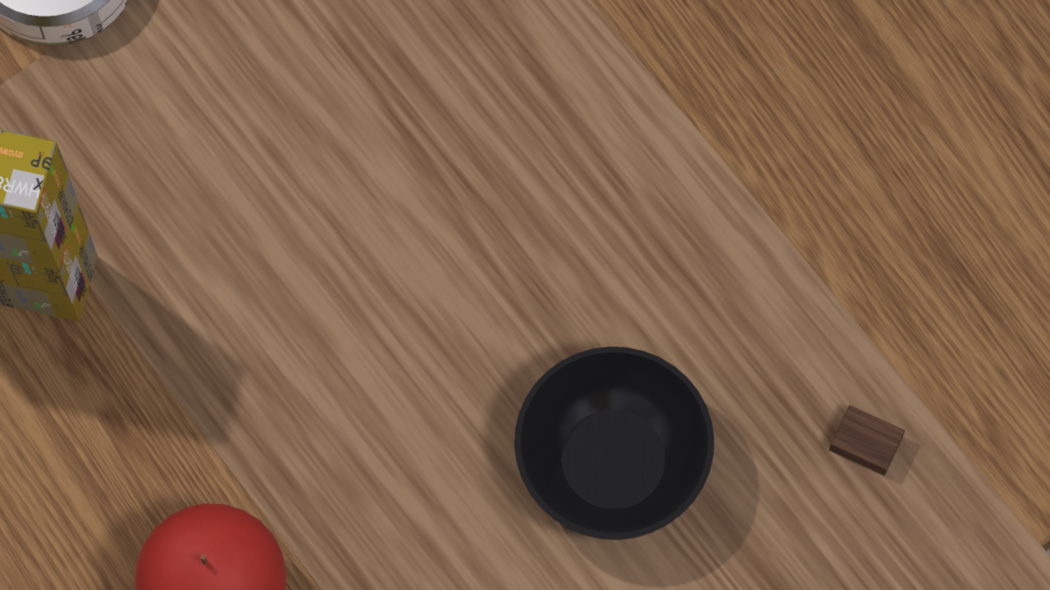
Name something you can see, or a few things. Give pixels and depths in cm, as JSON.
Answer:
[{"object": "bowl", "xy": [614, 442], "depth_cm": 188.2}]

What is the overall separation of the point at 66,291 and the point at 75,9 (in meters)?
0.156

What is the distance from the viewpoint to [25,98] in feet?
6.380

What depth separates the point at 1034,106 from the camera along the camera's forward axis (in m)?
1.941

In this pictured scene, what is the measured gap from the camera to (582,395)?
74.12 inches

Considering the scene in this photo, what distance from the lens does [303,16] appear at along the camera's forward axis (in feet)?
6.422

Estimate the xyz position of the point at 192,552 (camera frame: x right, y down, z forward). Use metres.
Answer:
(-0.158, 0.123, 1.803)

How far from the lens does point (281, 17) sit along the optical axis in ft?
6.422

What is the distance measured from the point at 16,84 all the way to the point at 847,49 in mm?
428

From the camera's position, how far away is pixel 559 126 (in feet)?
6.359

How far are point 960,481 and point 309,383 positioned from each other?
0.328 m

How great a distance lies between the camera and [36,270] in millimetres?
1837

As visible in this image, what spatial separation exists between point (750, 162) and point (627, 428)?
156mm

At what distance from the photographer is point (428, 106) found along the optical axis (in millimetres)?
1942

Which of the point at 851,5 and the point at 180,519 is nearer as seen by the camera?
the point at 180,519

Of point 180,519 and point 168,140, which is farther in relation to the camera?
point 168,140

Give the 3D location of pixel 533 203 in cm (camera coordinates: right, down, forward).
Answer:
(0.4, -4.6, 192.5)
